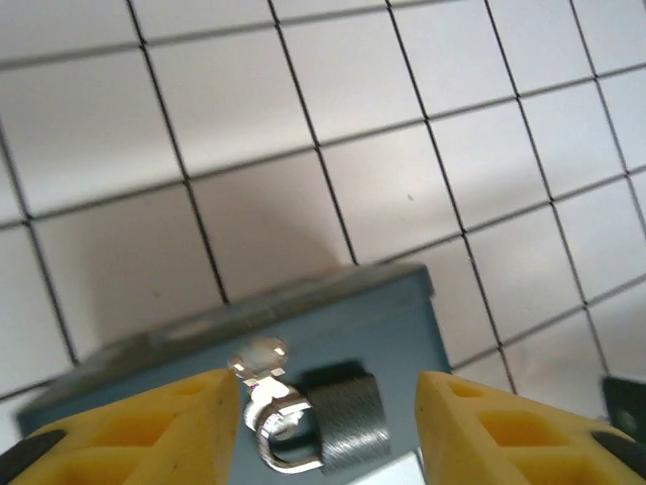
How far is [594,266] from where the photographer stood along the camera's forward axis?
1.211 feet

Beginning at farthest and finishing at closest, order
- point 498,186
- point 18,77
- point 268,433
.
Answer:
1. point 498,186
2. point 18,77
3. point 268,433

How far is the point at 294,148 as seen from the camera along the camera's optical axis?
0.301 meters

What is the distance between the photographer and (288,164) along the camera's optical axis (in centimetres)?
29.8

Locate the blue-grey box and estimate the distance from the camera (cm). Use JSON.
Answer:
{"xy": [389, 313], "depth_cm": 17.5}

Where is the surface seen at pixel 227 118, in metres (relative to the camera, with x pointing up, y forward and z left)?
(0.091, 0.289, 0.068)

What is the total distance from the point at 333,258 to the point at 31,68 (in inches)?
9.38

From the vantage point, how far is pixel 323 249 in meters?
0.300

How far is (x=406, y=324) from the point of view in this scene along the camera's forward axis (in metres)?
0.176

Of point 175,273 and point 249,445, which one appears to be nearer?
point 249,445

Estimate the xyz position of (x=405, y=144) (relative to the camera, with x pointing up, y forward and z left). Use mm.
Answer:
(82, 326, -69)

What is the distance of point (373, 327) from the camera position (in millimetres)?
172

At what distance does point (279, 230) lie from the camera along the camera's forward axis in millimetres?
292

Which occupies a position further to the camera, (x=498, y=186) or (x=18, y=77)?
(x=498, y=186)

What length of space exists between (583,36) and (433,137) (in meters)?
0.210

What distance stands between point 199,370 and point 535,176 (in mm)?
336

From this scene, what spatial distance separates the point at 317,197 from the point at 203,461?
0.244 metres

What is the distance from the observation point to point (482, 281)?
1.100 ft
